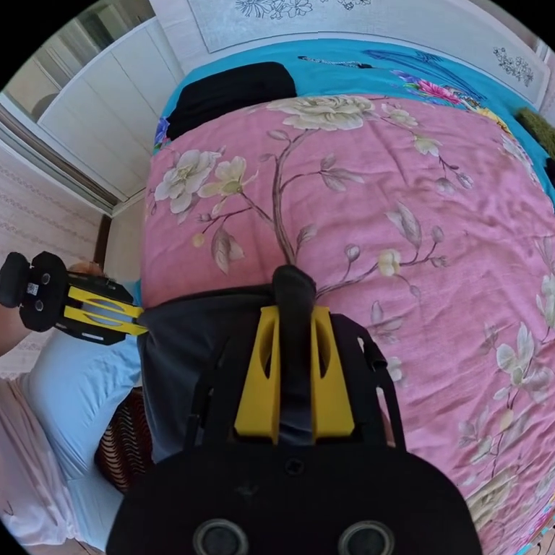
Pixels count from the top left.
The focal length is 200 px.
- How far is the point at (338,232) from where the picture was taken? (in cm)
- 19.9 cm
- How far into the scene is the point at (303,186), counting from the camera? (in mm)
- 223 mm
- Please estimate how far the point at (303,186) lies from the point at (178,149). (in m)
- 0.258 m
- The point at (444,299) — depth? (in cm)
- 16.3 cm
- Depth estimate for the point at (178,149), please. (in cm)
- 31.0 cm
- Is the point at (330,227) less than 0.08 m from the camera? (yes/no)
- no
